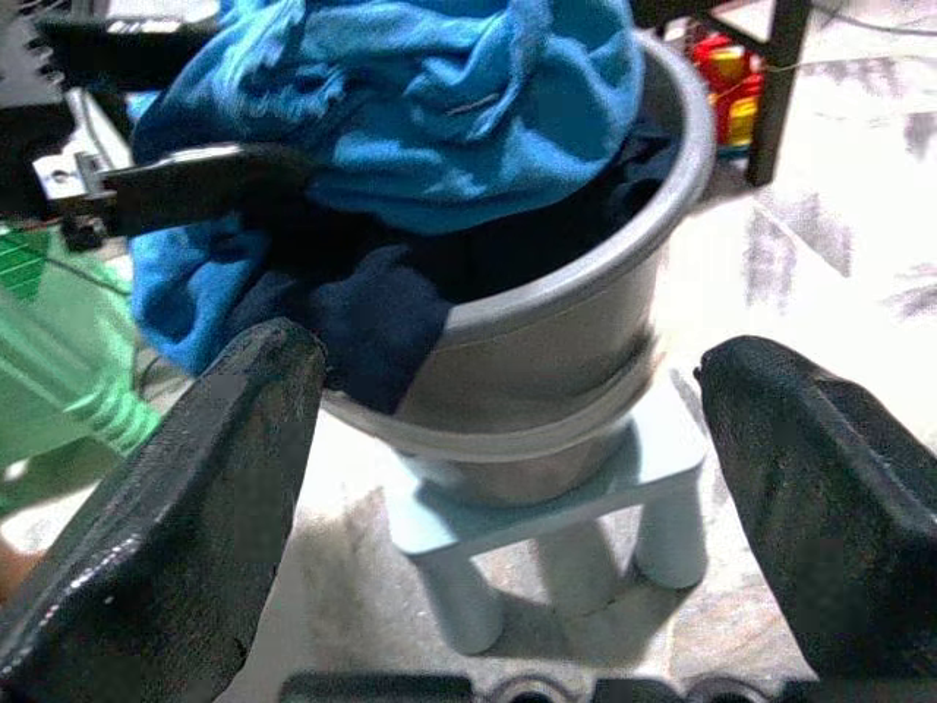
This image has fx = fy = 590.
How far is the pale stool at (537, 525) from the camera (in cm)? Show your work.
True size ≈ 27.3 cm
Edges: (411, 560), (696, 483)
Size in pixels = √((696 - 411)² + (560 - 483)²) = 295 px
Depth = focal length × true size / size in pixels = 590 × 27.3 / 295 = 54.6 cm
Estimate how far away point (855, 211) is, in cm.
98.6
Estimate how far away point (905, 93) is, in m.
1.13
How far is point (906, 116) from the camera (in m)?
1.09
